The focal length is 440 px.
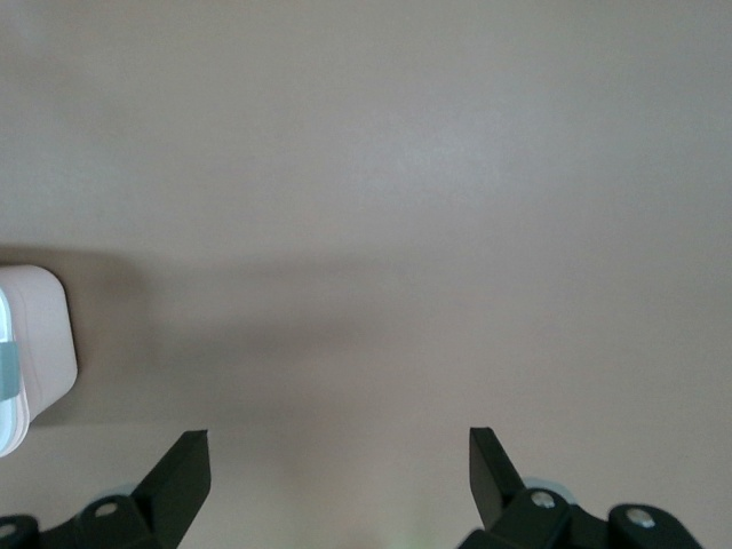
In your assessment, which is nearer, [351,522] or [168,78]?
[168,78]

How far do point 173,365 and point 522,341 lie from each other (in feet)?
1.664

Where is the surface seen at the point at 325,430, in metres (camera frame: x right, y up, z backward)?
(-0.064, -0.230, -0.659)

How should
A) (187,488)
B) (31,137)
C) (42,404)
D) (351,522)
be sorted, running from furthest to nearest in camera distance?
(351,522) > (31,137) > (42,404) > (187,488)

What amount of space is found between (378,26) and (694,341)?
2.025 feet

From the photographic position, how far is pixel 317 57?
573 mm

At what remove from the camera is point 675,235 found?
0.602 metres

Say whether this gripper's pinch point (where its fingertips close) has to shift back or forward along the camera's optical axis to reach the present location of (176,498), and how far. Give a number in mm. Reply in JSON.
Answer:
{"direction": "back", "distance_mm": 40}

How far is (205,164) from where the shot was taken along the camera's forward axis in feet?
1.963

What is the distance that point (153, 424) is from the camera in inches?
26.05

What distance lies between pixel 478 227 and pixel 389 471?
38.7cm

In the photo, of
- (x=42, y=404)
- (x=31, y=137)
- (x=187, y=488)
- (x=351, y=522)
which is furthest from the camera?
(x=351, y=522)

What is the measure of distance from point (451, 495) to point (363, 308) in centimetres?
32.3

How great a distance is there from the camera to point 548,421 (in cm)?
64.9

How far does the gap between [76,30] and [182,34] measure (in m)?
0.139

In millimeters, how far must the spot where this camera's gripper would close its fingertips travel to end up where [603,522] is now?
89

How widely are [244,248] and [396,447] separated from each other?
0.368m

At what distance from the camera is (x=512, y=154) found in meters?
0.589

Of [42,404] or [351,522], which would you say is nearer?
[42,404]

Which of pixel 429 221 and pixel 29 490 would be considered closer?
pixel 429 221

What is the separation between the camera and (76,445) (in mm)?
670

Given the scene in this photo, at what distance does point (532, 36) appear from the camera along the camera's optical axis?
564 millimetres

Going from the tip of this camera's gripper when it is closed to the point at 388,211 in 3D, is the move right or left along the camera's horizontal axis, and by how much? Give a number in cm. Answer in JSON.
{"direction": "right", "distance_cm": 3.8}

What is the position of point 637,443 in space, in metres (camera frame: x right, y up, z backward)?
(0.401, -0.248, -0.653)

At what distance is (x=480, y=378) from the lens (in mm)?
640

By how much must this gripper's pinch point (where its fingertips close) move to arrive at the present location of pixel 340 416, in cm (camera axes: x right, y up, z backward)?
(-3.1, -14.8, -49.1)

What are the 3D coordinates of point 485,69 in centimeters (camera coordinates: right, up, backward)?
(15.2, 26.9, -57.2)
